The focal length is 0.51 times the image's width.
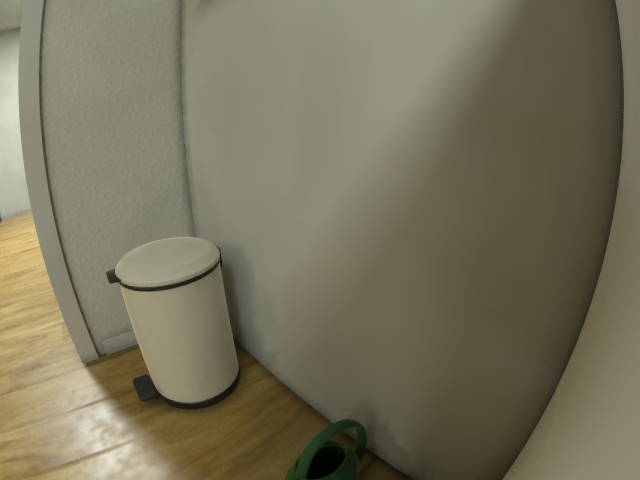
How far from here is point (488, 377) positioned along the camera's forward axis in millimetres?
350

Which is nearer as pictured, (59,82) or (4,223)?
(59,82)

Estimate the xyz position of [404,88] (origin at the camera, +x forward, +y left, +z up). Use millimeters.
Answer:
(348, -99, 178)

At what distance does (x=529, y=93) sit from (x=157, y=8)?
3.260 feet

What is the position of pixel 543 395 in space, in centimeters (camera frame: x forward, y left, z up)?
(29.3, -26.4, -18.4)

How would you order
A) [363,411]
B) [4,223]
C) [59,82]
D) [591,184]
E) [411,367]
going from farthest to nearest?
[4,223] > [59,82] > [363,411] > [411,367] > [591,184]

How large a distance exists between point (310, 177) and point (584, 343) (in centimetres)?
43.4

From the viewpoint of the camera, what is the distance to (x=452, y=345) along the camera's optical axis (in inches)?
15.14

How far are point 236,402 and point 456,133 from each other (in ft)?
2.452

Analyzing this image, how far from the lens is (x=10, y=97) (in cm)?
269.2

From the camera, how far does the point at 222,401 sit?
72.5 centimetres

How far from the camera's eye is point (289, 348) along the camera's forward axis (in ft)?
2.340

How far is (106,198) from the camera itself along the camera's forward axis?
78.5 cm

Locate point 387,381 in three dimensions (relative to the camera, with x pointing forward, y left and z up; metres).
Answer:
(0.494, -0.111, -0.232)

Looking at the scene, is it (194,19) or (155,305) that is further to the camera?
(194,19)

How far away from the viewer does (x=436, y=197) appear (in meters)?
0.357

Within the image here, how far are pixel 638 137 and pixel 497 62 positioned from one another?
0.197m

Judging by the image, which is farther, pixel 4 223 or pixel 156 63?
pixel 4 223

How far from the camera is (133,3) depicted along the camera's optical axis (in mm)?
662

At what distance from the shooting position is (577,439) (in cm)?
7.1

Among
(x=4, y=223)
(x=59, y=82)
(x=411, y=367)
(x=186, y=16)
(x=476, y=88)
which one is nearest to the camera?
(x=476, y=88)

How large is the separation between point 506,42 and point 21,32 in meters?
1.045

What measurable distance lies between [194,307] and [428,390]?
18.52 inches
